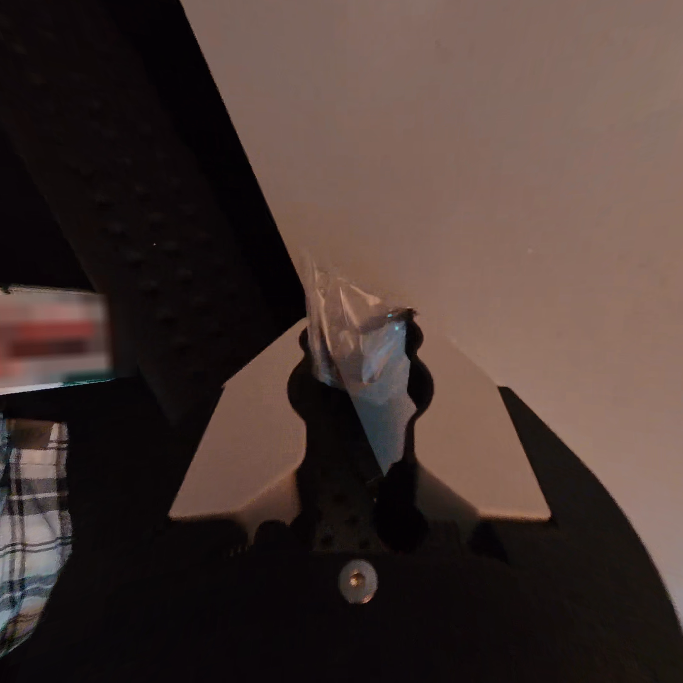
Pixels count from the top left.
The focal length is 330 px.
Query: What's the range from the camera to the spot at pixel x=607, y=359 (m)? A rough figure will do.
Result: Roughly 0.15 m.
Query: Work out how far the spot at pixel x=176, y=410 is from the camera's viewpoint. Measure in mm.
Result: Roughly 154 mm.
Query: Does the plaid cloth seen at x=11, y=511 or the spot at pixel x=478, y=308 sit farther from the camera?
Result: The plaid cloth seen at x=11, y=511.
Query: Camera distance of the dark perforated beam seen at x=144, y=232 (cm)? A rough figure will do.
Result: Roughly 16 cm.
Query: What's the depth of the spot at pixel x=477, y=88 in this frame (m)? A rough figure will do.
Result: Roughly 0.17 m.
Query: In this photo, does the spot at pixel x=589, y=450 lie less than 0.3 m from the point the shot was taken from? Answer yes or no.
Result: Yes.
